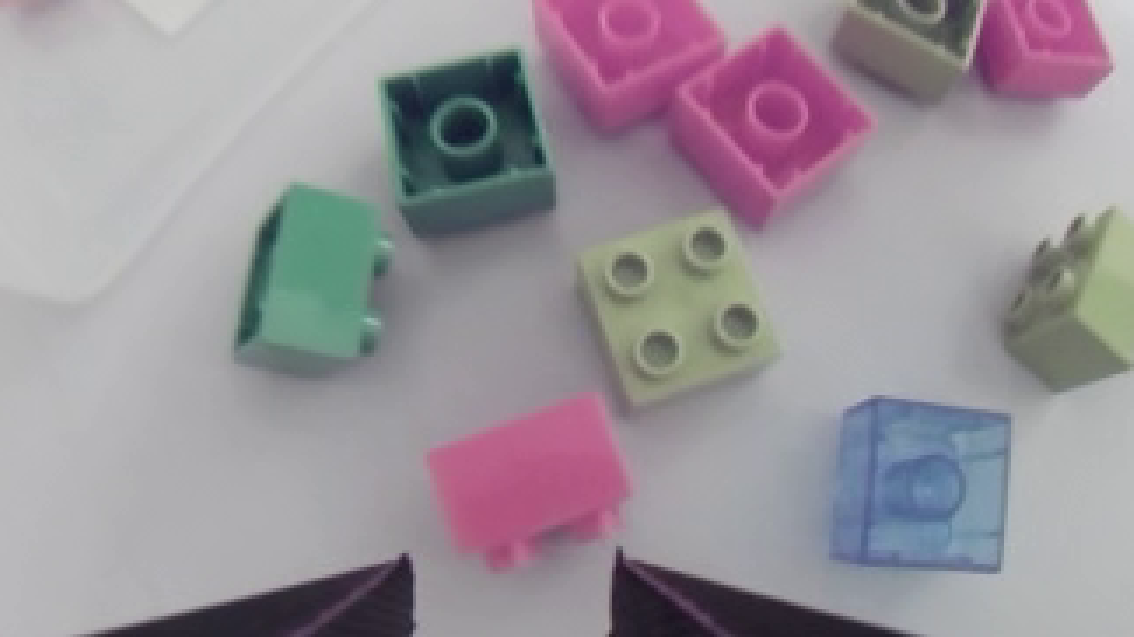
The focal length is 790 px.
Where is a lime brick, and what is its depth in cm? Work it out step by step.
Location: (684, 309)
Edges: (649, 229), (702, 388)
Apparent span = √((702 − 649)² + (388 − 229)²) = 168 px
Actual span ≈ 3.2 cm
Depth = focal length × actual span ÷ apparent span = 790 × 3.2 ÷ 168 = 15.0 cm
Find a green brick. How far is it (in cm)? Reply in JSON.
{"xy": [327, 278], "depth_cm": 14.2}
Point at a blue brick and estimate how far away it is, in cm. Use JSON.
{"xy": [925, 481], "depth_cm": 13.4}
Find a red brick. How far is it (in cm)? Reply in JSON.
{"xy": [533, 474], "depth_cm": 13.1}
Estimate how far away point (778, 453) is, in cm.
15.8
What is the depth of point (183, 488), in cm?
16.7
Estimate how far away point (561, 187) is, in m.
0.173
